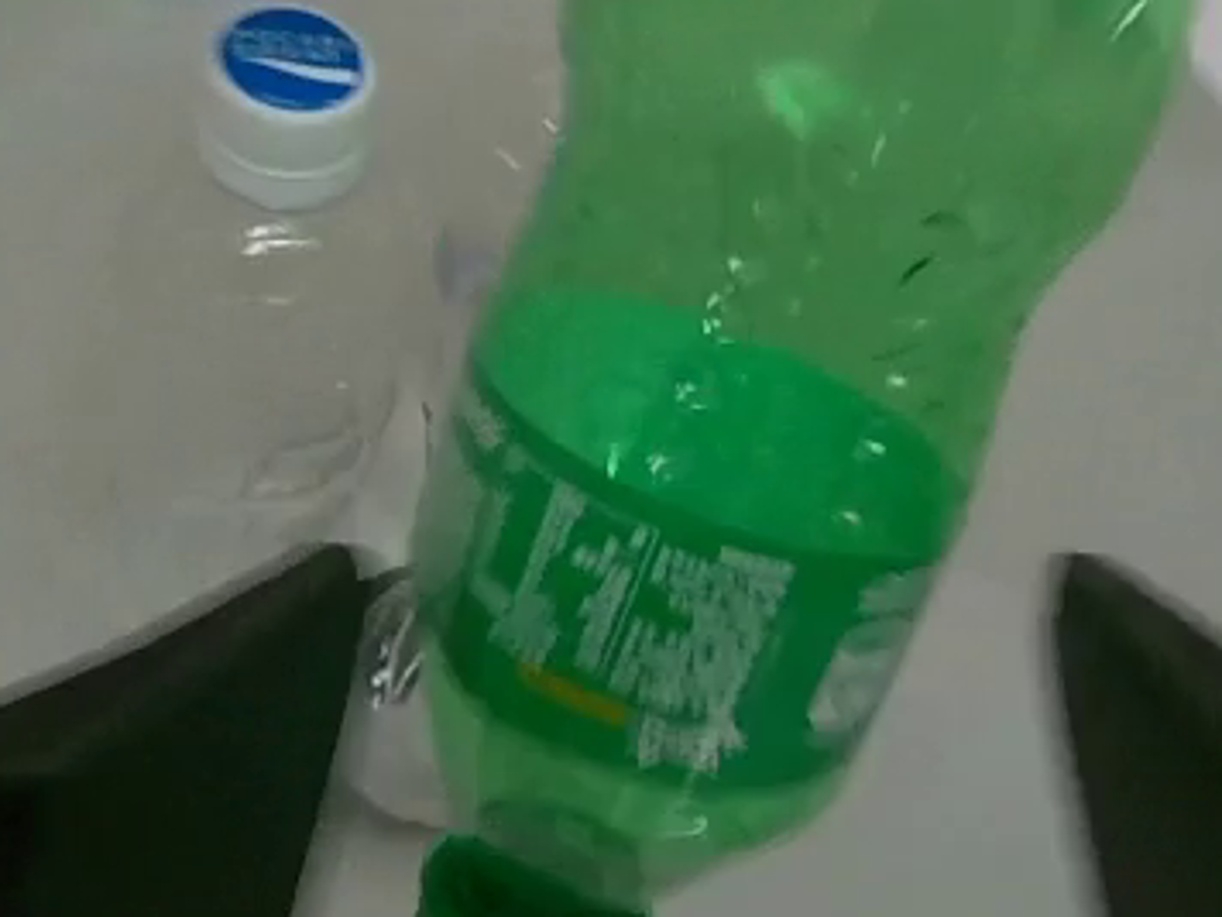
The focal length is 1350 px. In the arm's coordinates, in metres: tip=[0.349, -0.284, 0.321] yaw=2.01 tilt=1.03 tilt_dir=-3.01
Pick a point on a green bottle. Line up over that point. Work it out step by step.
Green bottle: pixel (643, 458)
Spot straight below the gripper: (314, 544)
Gap right in the image ≈ -0.018 m, ignoring height (the point only appears right of the landing spot because of the viewpoint)
Gap up in the image ≈ 0.012 m
Image right, in the arm's axes = (cos(yaw), sin(yaw)) = (cos(2.01), sin(2.01)) = (-0.425, 0.905)
Image up, in the arm's axes = (-sin(yaw), cos(yaw)) = (-0.905, -0.425)
Move = gap right * image right + gap up * image up = -0.018 * (-0.425, 0.905) + 0.012 * (-0.905, -0.425) = (-0.003, -0.021) m
Goal = tip + move = (0.349, -0.284) + (-0.003, -0.021) = (0.346, -0.305) m
Distance to move = sqrt((-0.003)^2 + (-0.021)^2) = 0.021 m
Lined up to begin with (within 0.02 m)? 0.021 >= 0.02, so no
